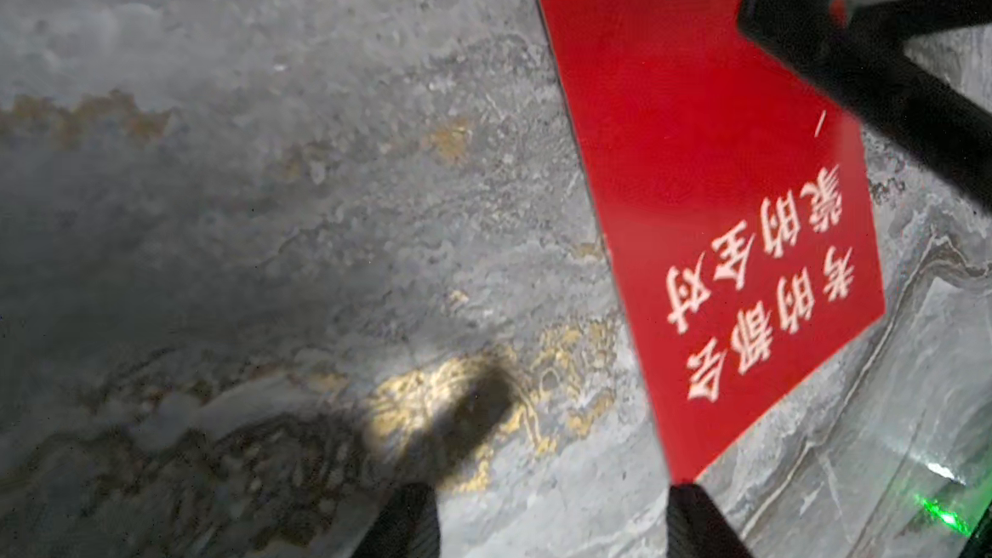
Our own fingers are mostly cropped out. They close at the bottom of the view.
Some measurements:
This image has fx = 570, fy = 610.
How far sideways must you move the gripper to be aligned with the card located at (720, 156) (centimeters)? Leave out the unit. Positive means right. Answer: +4.1
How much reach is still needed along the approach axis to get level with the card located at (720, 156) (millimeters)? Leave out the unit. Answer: 72
